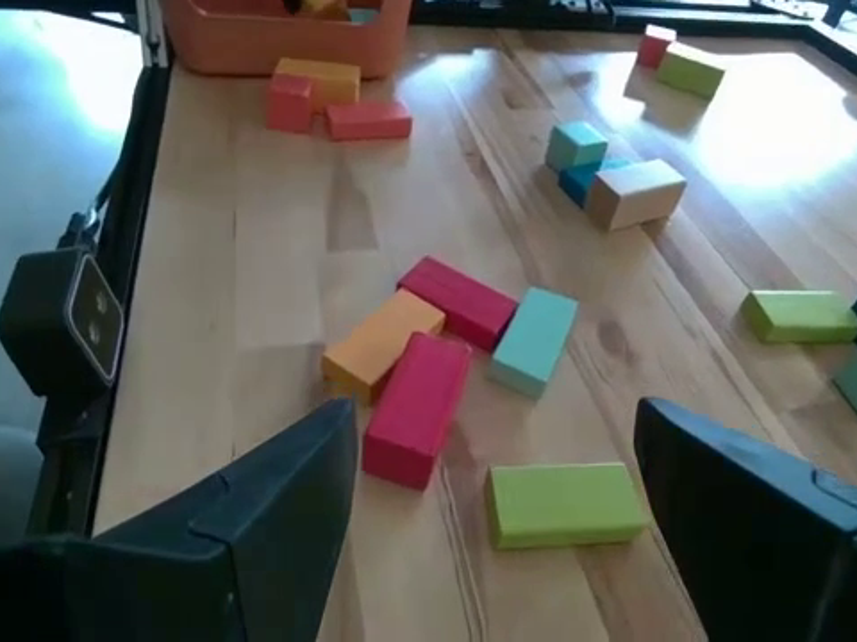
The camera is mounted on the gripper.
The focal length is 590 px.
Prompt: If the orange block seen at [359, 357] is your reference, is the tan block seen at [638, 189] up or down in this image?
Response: up

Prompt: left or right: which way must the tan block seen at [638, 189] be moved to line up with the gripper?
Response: left

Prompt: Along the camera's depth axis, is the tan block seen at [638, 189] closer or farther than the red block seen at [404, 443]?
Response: farther

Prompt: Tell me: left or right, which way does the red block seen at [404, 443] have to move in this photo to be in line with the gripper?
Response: right

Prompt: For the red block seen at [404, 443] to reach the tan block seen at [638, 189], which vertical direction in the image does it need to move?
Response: up

